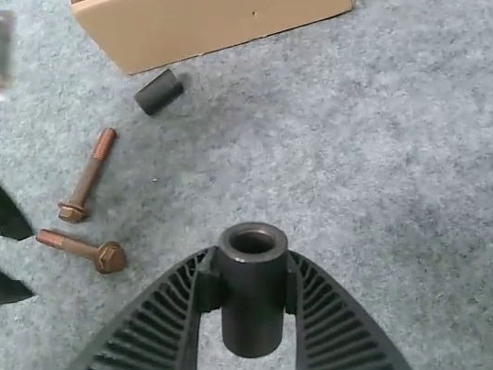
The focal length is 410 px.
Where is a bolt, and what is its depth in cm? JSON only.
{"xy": [74, 212], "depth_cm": 27.6}
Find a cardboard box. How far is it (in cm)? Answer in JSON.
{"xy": [151, 19], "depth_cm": 28.8}
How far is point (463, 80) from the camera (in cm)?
25.4
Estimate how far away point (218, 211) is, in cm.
26.3
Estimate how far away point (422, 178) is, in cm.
23.6
